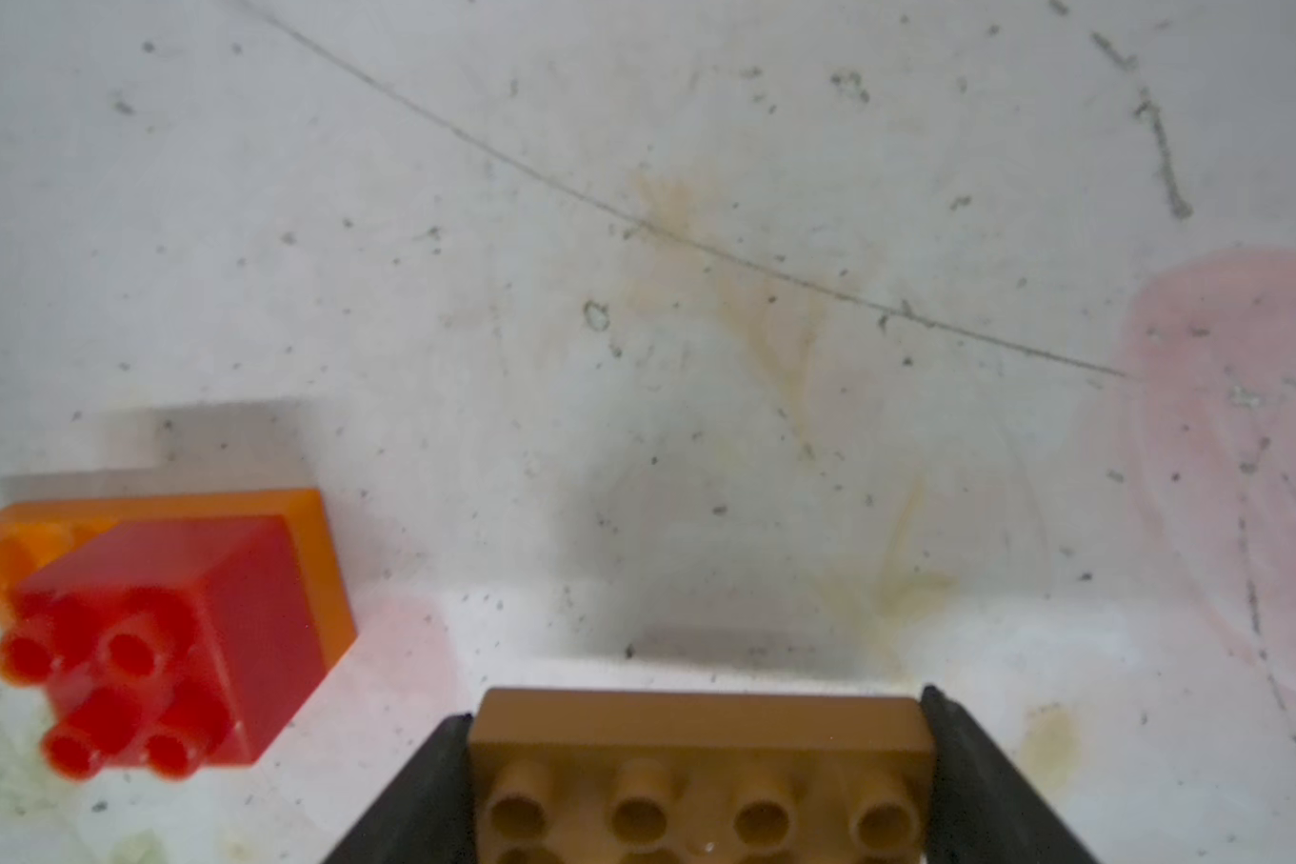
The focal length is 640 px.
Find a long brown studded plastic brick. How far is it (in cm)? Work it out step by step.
Pixel: (666, 811)
Endpoints: (478, 814), (923, 824)
Size in the image = sqrt((923 - 478)^2 + (824 - 814)^2) = 445 px
Real size: about 5.9 cm
Distance from the camera = focal length * real size / size in the image = 640 * 5.9 / 445 = 8.5 cm
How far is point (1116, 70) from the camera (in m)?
0.092
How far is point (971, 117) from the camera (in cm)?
9.5
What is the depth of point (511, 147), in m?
0.100
